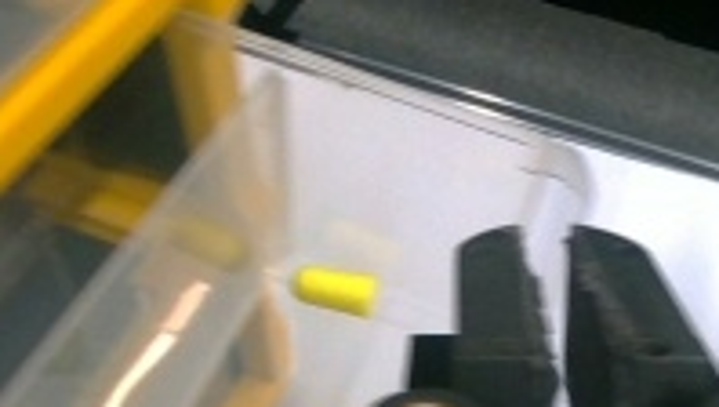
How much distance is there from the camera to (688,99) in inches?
54.27

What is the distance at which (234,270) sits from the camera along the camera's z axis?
21.2 centimetres

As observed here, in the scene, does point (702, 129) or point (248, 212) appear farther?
point (702, 129)

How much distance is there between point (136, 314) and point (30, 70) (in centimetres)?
5.0

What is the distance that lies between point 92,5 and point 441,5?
4.695ft

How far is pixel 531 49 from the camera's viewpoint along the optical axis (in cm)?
146.4

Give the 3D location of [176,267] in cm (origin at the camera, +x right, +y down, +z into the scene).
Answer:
(-3.8, 1.4, 17.5)

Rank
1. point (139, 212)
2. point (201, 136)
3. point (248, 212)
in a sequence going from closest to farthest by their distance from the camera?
point (248, 212) < point (201, 136) < point (139, 212)

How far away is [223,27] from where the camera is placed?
19.6 centimetres

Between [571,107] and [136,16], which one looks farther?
[571,107]

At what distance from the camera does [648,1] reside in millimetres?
1414

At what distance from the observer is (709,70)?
1.424m

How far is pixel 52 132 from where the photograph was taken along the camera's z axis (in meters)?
0.162

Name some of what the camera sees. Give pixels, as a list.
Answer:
- clear drawer [157,354]

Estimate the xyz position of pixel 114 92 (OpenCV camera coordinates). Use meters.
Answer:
(-0.065, -0.030, 0.227)

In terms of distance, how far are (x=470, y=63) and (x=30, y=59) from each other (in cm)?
132.2

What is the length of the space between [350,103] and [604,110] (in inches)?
49.56

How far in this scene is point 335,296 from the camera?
22.6cm
